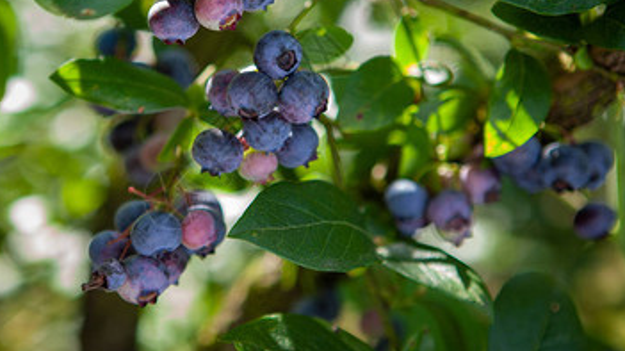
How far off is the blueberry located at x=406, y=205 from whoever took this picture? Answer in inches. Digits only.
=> 11.8
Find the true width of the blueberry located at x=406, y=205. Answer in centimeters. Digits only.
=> 1.5
